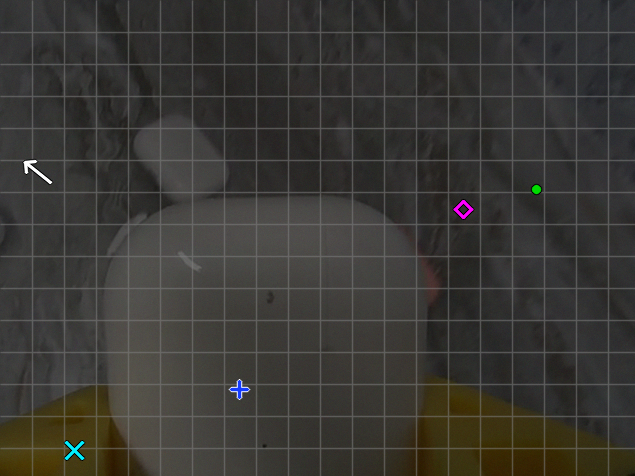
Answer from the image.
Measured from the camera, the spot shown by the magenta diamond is 17.9 in away.
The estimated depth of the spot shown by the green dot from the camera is 19.6 in.
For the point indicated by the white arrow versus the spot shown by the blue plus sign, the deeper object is the point indicated by the white arrow.
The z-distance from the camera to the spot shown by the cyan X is 2.8 in.
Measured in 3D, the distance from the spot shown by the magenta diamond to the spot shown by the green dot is 3.4 in.
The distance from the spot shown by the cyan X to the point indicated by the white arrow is 11.8 in.
